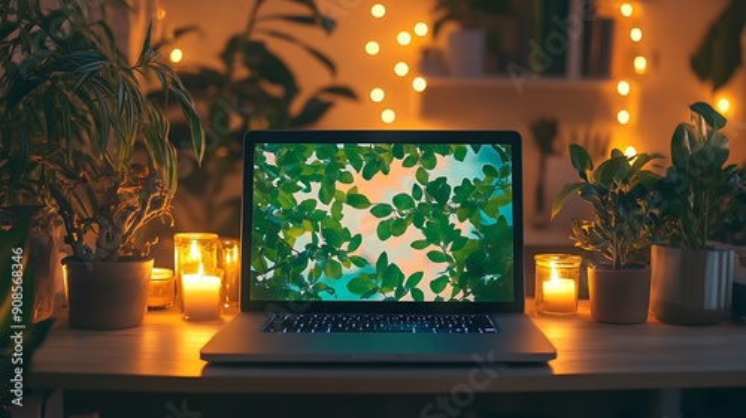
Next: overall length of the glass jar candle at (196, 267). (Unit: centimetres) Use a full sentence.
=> The object referred to as the glass jar candle at (196, 267) is roughly 10 centimetres long.
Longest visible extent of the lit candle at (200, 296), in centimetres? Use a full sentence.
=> Based on the photo, the length of the lit candle at (200, 296) is estimated at 6 centimetres.
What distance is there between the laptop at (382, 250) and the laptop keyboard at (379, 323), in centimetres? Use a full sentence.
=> A string stretched from the laptop at (382, 250) to the laptop keyboard at (379, 323) would measure 11 centimetres.
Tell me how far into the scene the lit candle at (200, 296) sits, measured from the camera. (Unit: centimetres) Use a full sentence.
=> The range from the camera to the lit candle at (200, 296) is 159 centimetres.
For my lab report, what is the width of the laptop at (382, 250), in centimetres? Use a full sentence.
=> The laptop at (382, 250) is approximately 33 centimetres in width.
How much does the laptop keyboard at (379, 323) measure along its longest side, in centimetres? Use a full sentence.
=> Tip to tip, the laptop keyboard at (379, 323) measures about 26 centimetres.
